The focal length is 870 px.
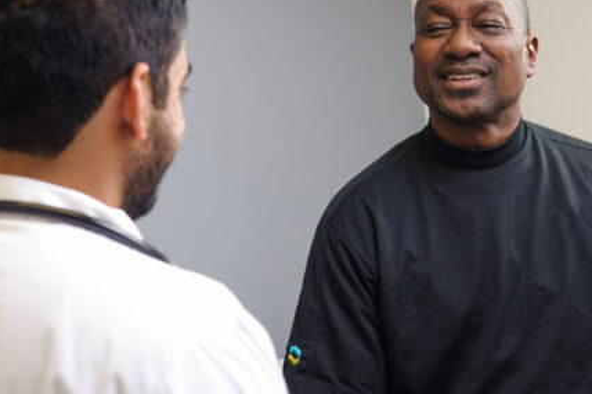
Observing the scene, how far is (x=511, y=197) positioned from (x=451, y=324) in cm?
25

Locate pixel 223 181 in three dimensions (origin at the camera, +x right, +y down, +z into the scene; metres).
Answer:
(-0.19, -0.04, 2.31)

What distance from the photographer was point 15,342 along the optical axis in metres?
0.69

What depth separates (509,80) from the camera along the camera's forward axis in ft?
5.05

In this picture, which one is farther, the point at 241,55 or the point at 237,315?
the point at 241,55

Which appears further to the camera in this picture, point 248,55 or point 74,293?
point 248,55

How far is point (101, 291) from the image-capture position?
708 millimetres

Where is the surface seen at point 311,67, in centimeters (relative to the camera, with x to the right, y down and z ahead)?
(5, -37, 249)

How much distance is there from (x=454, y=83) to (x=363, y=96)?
1.08 m

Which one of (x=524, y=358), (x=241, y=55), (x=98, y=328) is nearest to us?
(x=98, y=328)

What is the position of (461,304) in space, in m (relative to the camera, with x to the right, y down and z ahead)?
(0.28, 0.18, 1.47)

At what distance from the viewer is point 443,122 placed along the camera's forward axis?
1545 mm

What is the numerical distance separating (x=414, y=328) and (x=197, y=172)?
37.8 inches

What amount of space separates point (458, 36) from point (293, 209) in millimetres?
1016

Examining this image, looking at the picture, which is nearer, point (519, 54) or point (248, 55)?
point (519, 54)

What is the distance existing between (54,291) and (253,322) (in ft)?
0.60

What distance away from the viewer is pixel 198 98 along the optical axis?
227 centimetres

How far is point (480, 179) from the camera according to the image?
1538 mm

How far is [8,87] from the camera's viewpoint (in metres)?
0.79

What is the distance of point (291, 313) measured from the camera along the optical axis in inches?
95.5

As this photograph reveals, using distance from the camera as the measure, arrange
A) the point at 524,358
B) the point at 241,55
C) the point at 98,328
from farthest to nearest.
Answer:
1. the point at 241,55
2. the point at 524,358
3. the point at 98,328

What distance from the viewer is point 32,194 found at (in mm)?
780

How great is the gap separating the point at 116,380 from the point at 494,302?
91cm
